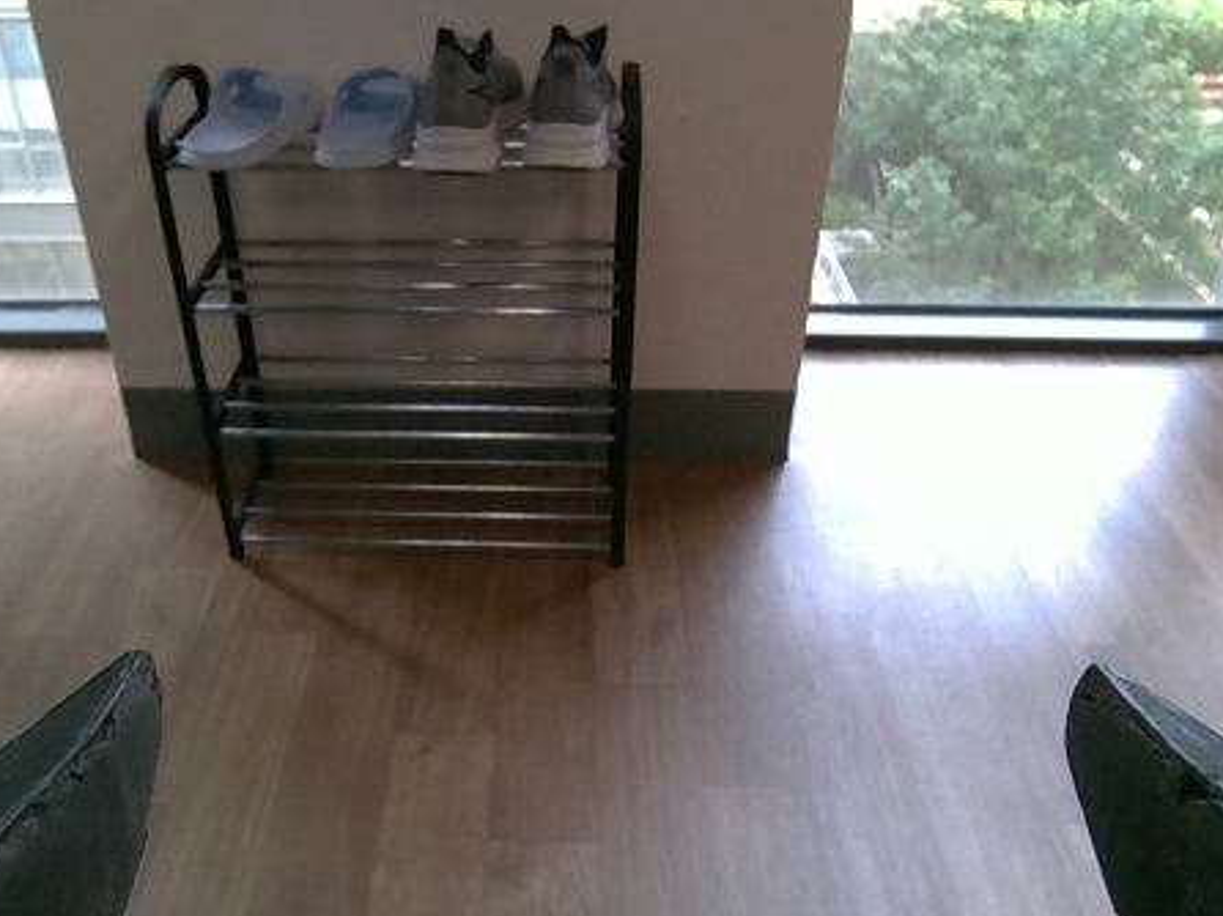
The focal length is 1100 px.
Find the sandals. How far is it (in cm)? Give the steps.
Position in the image: (308, 116)
Edge pixels: (207, 117), (319, 117)
Size in pixels = 319 − 207 = 112 px
Physical size ≈ 12.3 cm
Distance = focal length × physical size ÷ size in pixels = 1100 × 12.3 ÷ 112 = 120.8 cm
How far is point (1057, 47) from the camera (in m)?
1.592
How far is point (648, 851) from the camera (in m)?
0.984
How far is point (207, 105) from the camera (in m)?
1.253
